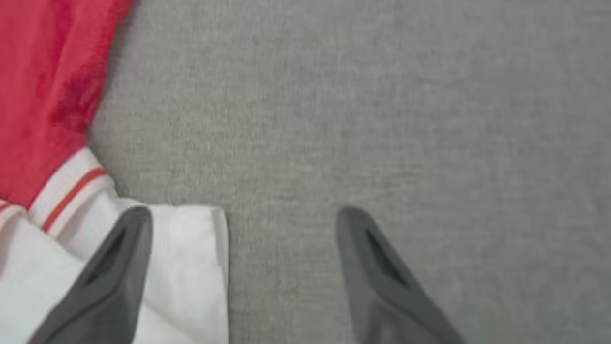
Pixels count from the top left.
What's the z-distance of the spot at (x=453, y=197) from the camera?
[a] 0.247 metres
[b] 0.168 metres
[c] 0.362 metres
b
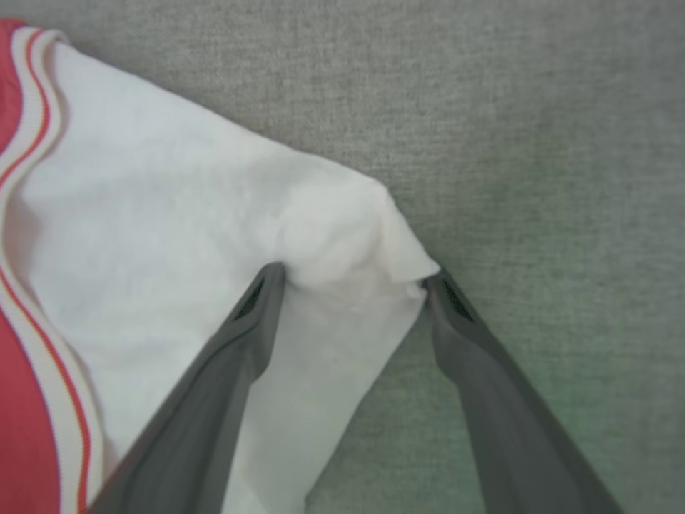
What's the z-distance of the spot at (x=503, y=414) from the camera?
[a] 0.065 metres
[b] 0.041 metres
a
